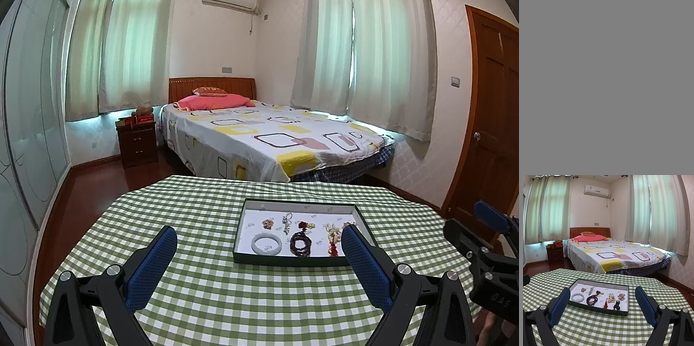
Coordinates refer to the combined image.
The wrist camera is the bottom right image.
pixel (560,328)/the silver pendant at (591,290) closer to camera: Pixel (560,328)
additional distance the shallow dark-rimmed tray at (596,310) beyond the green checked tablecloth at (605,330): 87 mm
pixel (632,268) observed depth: 963 mm
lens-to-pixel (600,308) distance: 347 mm
